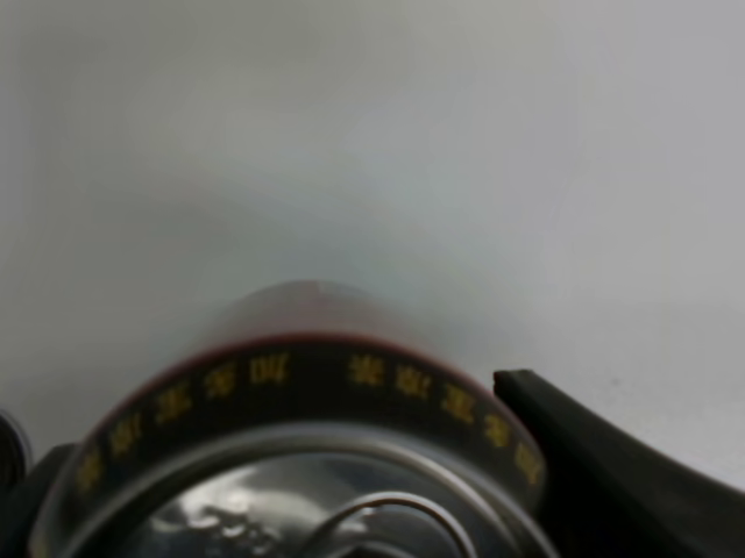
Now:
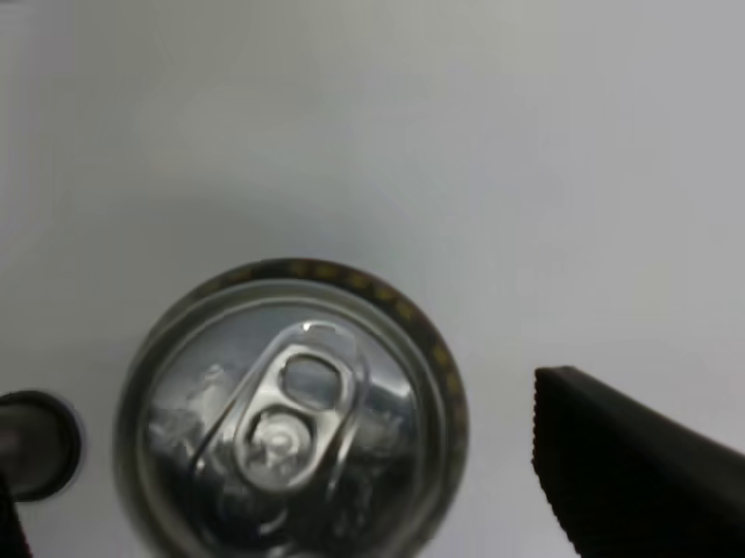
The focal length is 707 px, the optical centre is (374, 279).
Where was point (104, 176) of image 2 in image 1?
[46, 141]
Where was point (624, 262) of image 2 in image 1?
[680, 245]
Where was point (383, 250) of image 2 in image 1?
[389, 232]
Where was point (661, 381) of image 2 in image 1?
[725, 389]
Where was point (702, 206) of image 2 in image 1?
out of view
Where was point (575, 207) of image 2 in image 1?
[621, 179]
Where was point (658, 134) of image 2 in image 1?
[719, 90]
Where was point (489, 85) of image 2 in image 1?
[516, 31]
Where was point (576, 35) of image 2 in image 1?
out of view
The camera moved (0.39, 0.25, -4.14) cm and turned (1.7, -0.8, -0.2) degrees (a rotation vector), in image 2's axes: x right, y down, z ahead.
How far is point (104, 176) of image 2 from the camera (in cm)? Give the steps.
In image 1: (46, 141)
Lens distortion: small
Without the rotation = (46, 141) rotated by (-1.7, 0.8, 0.2) degrees = (60, 162)
Parallax in x = 60 - 104 = -44 px
Pixels from centre = 60 - 374 = -314 px
Depth = (focal length * move right - pixels from centre * move ahead) / parallax = (707 * 0.39 - (-314) * (-4.14)) / (-44) = (275.73 - 1299.96) / (-44) = -1024.23 / (-44) = 23.3 cm
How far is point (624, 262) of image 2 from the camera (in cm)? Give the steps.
In image 1: (680, 245)
Lens distortion: small
Without the rotation = (680, 245) rotated by (-1.7, 0.8, 0.2) degrees = (692, 267)
Parallax in x = 692 - 624 = 68 px
Pixels from centre = 692 - 374 = 318 px
Depth = (focal length * move right - pixels from centre * move ahead) / parallax = (707 * 0.39 - 318 * (-4.14)) / 68 = (275.73 - (-1316.52)) / 68 = 1592.25 / 68 = 23.4 cm
